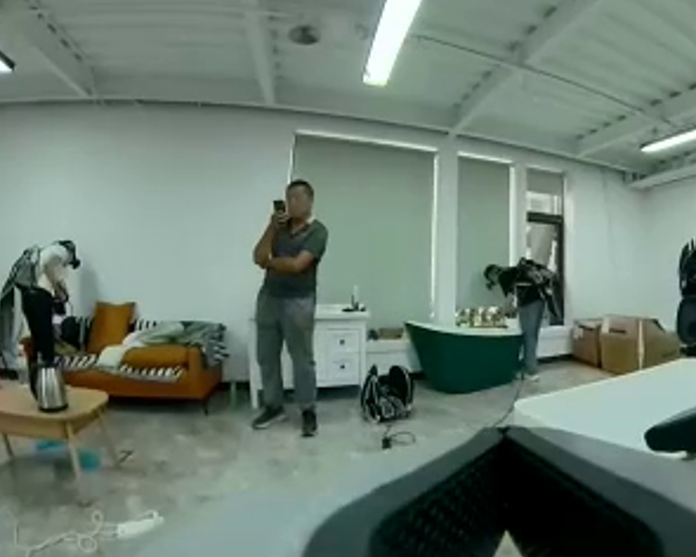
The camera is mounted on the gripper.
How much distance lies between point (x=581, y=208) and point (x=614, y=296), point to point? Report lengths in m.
1.339

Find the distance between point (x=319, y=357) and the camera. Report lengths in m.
3.186

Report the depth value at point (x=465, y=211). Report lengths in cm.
390.4

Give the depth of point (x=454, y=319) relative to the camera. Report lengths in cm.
383.6

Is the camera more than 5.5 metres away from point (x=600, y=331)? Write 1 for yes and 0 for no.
0

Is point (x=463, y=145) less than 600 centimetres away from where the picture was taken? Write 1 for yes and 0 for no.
1

